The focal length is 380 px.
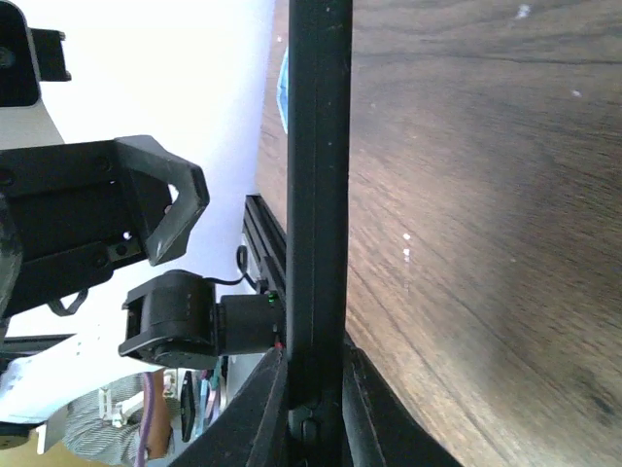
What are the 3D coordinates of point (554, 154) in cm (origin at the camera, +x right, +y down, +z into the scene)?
(8.2, -2.6, 12.5)

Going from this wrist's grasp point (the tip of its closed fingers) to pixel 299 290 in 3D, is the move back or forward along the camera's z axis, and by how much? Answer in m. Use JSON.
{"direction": "back", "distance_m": 0.020}

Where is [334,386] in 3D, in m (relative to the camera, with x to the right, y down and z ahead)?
(0.005, 0.031, 0.077)

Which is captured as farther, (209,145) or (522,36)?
(209,145)

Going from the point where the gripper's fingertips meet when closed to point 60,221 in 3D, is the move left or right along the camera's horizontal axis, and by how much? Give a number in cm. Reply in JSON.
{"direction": "left", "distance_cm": 11.7}

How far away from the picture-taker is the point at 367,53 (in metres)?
0.252

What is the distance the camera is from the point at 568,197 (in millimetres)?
121

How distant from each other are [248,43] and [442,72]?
470 millimetres

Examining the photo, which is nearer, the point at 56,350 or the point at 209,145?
the point at 56,350

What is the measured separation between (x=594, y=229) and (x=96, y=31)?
0.611 metres

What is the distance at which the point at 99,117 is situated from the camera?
1.814ft

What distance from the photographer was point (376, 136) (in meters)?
0.239

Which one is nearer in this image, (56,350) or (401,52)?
(401,52)

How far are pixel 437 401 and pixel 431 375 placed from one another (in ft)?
0.039

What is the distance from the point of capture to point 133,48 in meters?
0.530

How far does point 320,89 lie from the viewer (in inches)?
2.72

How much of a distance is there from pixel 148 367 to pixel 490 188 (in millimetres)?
346

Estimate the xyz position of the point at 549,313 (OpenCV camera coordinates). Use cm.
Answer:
(8.0, 2.7, 12.5)

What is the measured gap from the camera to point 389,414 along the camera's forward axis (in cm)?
6.1

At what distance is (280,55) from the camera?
0.464m

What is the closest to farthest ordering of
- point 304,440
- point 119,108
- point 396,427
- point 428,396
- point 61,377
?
point 396,427
point 304,440
point 428,396
point 61,377
point 119,108

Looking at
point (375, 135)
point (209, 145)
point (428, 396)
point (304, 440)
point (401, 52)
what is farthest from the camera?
point (209, 145)

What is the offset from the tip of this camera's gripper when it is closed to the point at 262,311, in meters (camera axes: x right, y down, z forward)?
(-0.049, 0.046, 0.293)

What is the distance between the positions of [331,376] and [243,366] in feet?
1.838

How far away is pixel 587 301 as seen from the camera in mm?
114

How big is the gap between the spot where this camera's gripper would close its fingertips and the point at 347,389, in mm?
20

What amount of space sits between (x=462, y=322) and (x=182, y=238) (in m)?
0.128
